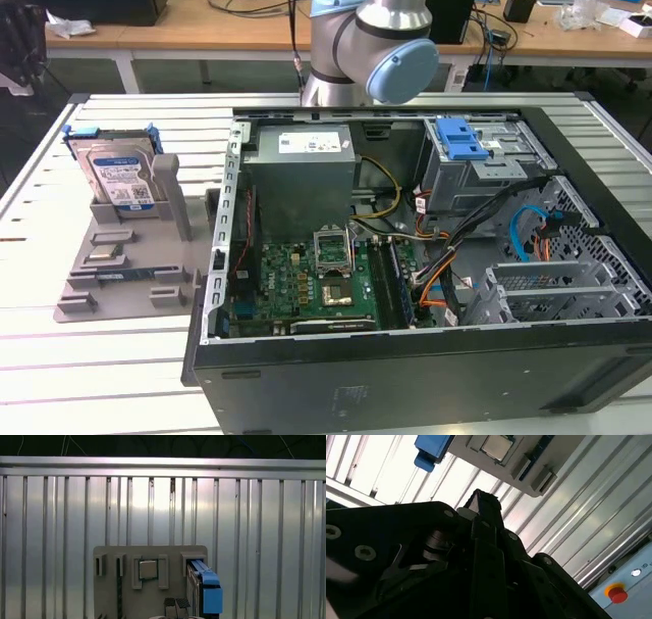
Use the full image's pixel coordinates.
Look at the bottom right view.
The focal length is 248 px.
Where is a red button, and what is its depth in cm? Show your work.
Location: (616, 592)
Endpoints: (612, 583), (619, 602)
Apparent span = sqrt((619 - 612)^2 + (602 - 583)^2) = 20 px
Actual span: about 3.5 cm
Distance from the camera = focal length * actual span / apparent span = 248 * 3.5 / 20 = 43.4 cm
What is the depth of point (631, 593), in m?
0.456
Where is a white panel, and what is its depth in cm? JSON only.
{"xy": [635, 573], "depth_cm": 42.5}
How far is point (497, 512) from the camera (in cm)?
15.2
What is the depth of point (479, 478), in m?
0.373
